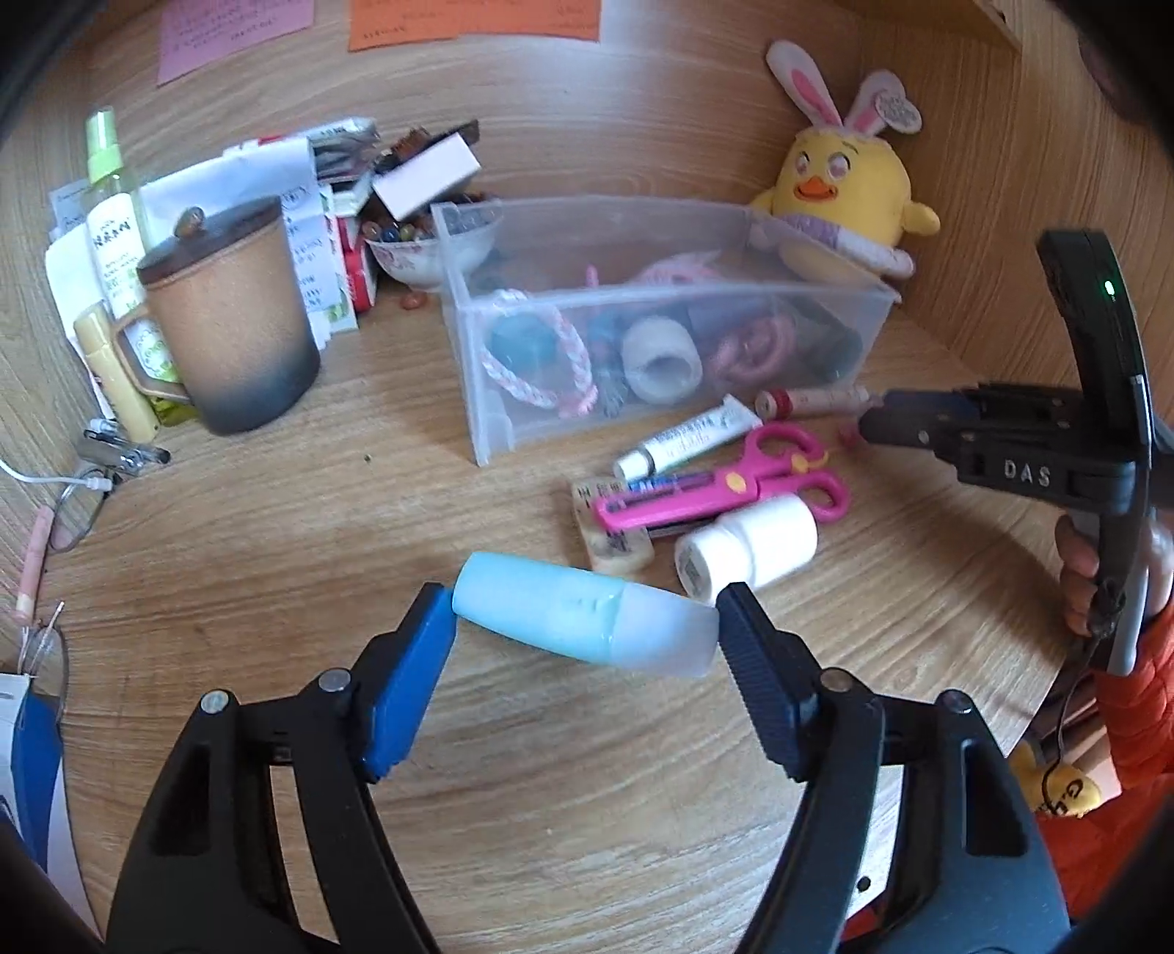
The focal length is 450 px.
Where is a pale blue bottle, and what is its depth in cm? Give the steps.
Position in the image: (584, 622)
Opposite edges: (576, 659), (596, 573)
Apparent size = √((596 - 576)² + (659 - 573)²) = 88 px
Real size ≈ 2.3 cm
Depth = focal length × real size / apparent size = 450 × 2.3 / 88 = 11.8 cm
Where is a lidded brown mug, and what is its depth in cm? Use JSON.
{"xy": [228, 323], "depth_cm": 15.6}
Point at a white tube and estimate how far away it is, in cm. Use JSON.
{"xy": [687, 445], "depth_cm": 19.6}
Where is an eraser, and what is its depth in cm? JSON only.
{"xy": [613, 542], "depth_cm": 16.1}
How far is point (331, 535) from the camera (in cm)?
16.5
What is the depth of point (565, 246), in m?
0.287
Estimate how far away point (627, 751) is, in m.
0.119
